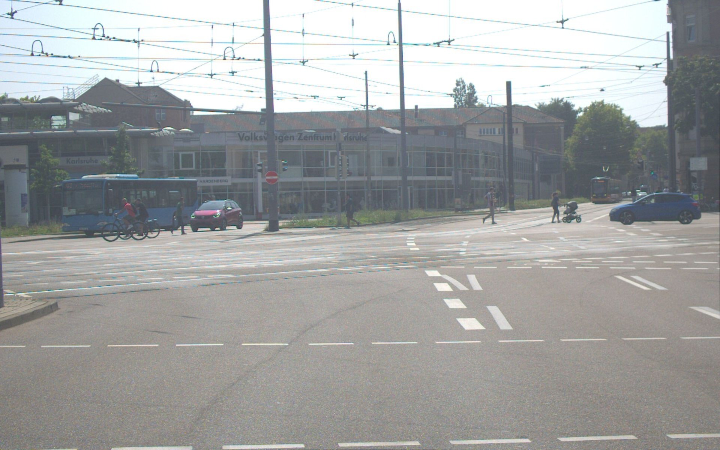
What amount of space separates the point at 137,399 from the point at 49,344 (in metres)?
4.14

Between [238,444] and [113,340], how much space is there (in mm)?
6418

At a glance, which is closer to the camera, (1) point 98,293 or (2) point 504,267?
(1) point 98,293

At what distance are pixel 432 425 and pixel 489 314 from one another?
343 inches

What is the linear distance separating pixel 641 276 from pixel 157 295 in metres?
9.32

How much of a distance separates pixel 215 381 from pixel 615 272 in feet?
51.1

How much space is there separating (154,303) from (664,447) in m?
12.0

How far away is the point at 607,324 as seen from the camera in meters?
16.1

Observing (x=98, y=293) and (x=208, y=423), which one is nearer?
(x=208, y=423)

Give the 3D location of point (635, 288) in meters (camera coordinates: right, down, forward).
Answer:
(4.69, 1.14, 21.68)

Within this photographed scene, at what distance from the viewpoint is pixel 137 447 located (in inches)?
318

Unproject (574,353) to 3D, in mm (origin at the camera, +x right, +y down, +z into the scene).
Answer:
(2224, 1358, 13188)

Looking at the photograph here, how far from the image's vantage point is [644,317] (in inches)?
671

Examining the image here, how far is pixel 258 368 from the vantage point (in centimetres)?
1183

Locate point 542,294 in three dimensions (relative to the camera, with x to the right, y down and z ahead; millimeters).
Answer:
(2952, 1178, 20481)

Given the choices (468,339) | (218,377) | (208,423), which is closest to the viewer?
(208,423)

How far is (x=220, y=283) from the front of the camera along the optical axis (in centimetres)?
2261

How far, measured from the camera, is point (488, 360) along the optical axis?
41.4 ft

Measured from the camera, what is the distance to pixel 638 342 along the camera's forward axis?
1400cm

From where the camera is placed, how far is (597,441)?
8.27m

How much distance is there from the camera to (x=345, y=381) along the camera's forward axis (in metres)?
11.0

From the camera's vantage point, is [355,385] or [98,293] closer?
[355,385]

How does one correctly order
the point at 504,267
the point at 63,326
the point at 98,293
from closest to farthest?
the point at 63,326
the point at 98,293
the point at 504,267
